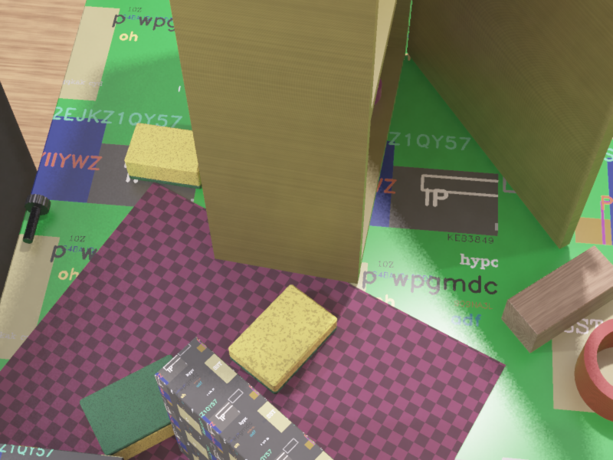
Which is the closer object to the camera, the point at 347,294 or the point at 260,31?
the point at 260,31

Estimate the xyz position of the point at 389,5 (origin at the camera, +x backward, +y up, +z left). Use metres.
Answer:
(-0.997, 0.215, -0.080)

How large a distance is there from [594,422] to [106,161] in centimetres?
64.1

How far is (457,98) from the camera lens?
1265mm

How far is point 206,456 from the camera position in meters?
0.99

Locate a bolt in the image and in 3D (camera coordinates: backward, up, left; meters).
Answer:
(35, 210), at (-1.208, 0.023, 0.316)

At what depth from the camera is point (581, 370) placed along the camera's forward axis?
108.5cm

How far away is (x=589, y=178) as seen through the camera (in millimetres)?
1069

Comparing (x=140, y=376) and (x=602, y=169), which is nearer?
(x=140, y=376)

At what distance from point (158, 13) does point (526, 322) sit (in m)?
0.65

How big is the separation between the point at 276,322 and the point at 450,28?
39.7 centimetres

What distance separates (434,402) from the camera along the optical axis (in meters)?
1.10

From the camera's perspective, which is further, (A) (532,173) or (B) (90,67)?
(B) (90,67)

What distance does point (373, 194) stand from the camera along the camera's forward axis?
121.6 centimetres

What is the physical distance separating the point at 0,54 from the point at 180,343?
4.426 ft

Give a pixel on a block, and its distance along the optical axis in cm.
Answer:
(560,299), 110.9 cm

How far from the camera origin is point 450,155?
126.6cm

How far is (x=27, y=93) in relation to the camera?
87.03 inches

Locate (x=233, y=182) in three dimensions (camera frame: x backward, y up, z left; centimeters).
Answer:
(-104.5, 4.8, 7.4)
